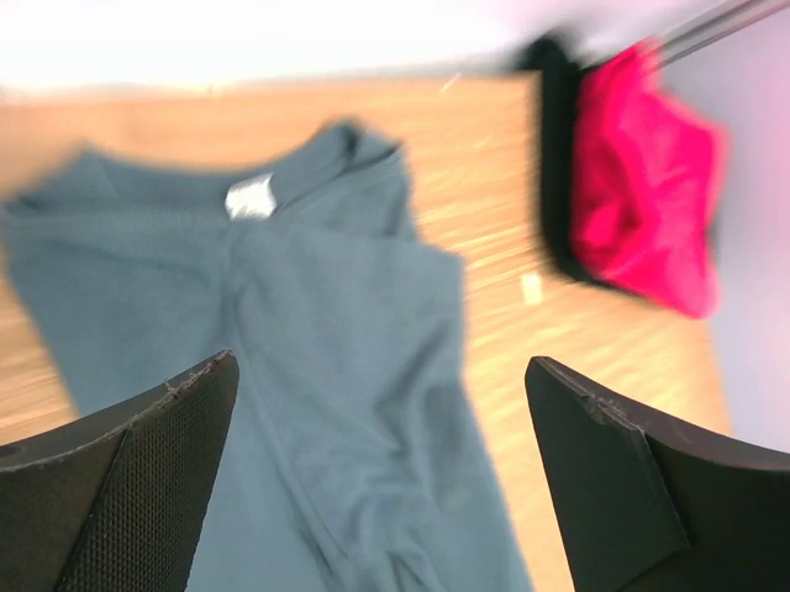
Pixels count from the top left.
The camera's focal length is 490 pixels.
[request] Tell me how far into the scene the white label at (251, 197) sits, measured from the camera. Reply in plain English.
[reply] It's about 11.7 inches away.
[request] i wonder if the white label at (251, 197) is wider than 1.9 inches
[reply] No
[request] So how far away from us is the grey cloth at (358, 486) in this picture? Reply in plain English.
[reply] 12.6 inches from the camera.
